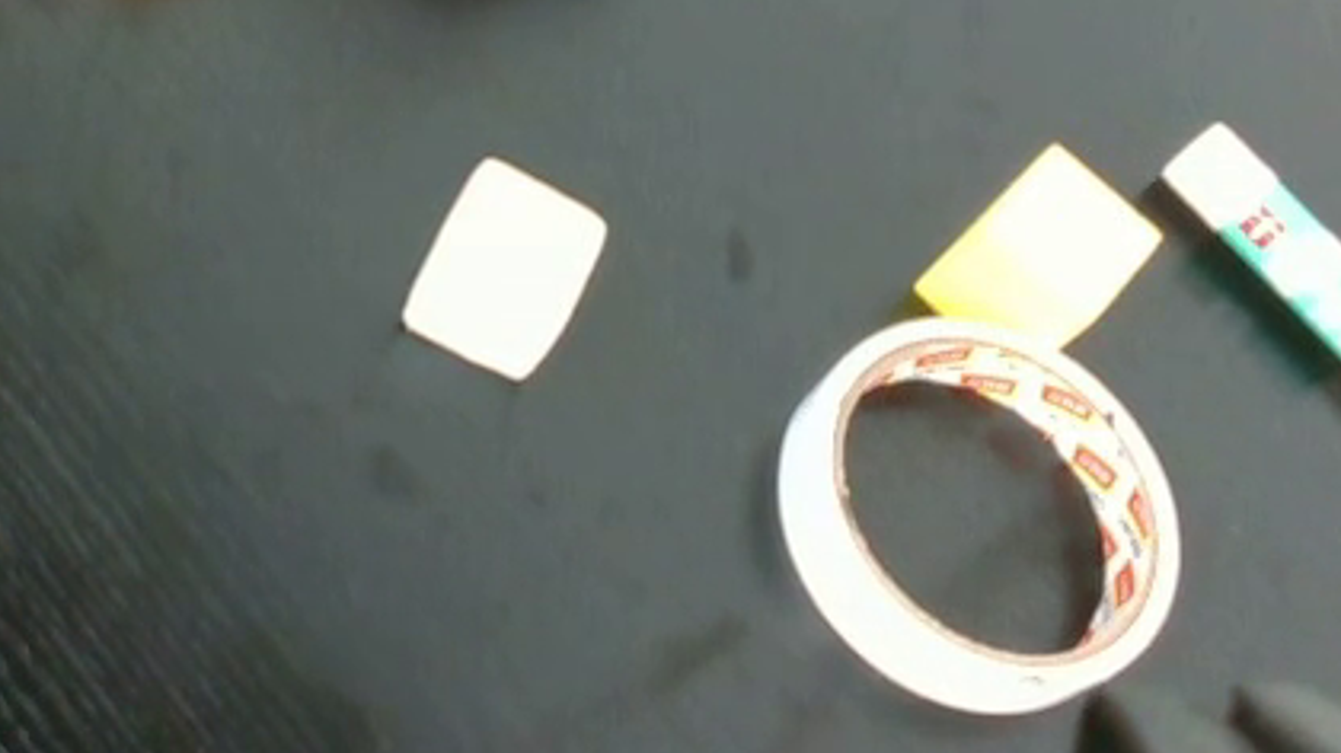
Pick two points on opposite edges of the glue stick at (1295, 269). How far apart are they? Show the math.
Actual size ≈ 2.2 cm
Edge pixels: (1274, 290), (1331, 235)
Apparent size = sqrt((1331 - 1274)^2 + (290 - 235)^2) = 79 px
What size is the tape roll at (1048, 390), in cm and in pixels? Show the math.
Actual size ≈ 9.6 cm
Edge pixels: (830, 370), (1125, 665)
Apparent size = sqrt((1125 - 830)^2 + (665 - 370)^2) = 417 px
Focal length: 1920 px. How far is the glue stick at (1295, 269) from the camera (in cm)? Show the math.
Distance = focal length * actual size / apparent size = 1920 * 2.2 / 79 = 53.5 cm
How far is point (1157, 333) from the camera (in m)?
0.534
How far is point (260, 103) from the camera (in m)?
0.488
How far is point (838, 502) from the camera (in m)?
0.453
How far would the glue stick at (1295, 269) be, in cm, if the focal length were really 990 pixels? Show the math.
Distance = focal length * actual size / apparent size = 990 * 2.2 / 79 = 27.6 cm
